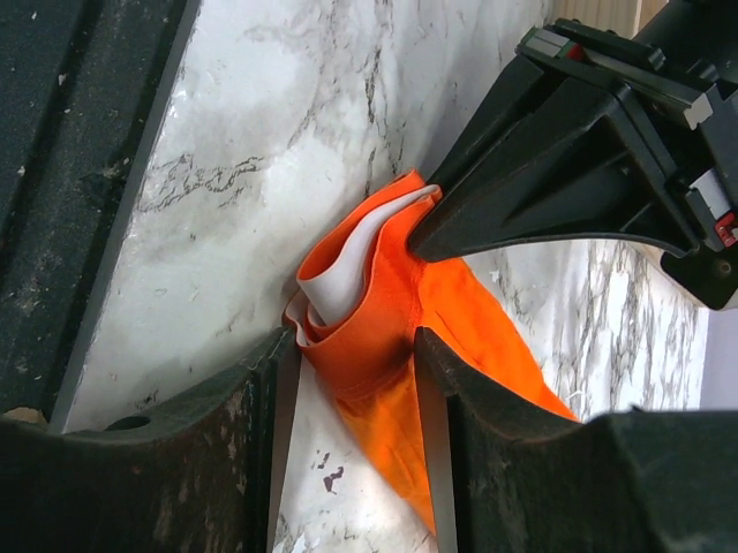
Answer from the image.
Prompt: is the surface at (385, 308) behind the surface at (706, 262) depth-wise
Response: No

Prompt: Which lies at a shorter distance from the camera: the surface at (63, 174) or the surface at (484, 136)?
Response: surface at (63, 174)

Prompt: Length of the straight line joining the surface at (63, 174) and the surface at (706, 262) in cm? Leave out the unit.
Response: 26.5

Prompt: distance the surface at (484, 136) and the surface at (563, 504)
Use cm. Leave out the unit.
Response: 14.9

